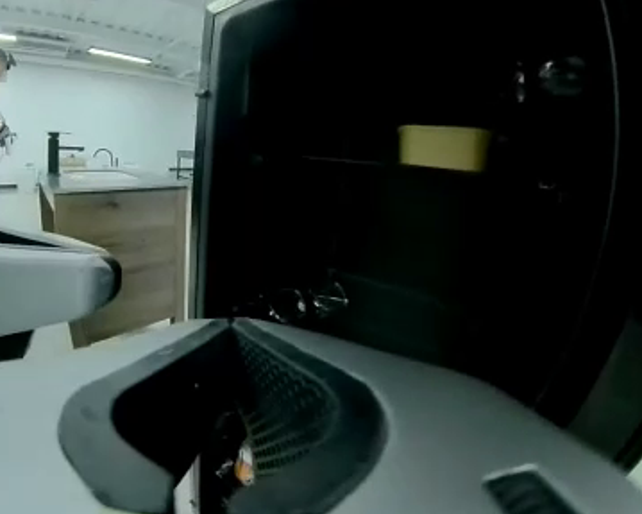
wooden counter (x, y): column 113, row 240
